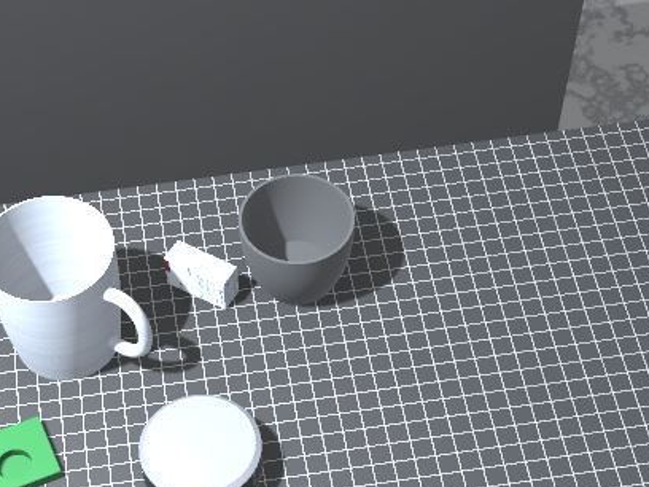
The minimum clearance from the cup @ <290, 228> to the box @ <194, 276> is 0.8 centimeters.
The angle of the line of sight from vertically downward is 39°.
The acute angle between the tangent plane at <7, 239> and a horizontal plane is 88°.
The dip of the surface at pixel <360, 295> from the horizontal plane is 0°.
